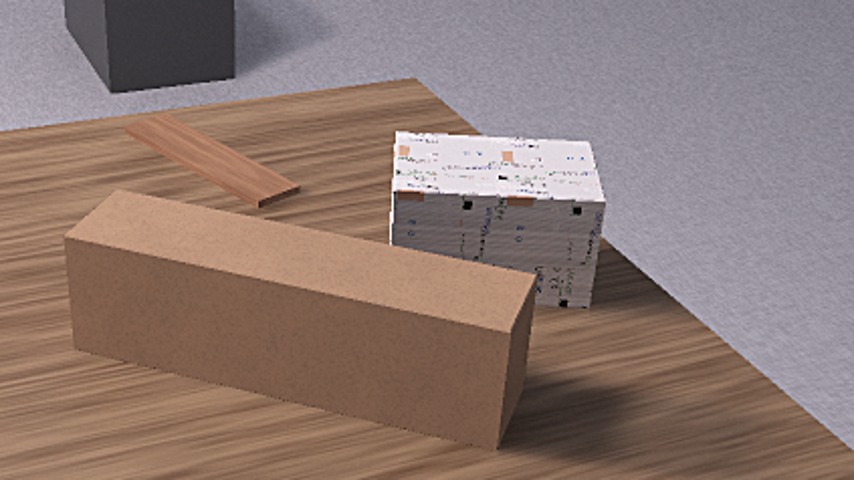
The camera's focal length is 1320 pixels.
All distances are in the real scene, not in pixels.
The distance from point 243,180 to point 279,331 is 9.0 inches.
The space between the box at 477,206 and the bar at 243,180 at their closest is 2.9 inches.
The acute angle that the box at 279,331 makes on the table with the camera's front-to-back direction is 75°.
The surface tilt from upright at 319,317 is 0°.
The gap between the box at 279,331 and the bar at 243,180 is 4.9 inches.
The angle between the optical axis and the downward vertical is 61°.
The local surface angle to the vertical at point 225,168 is 89°.
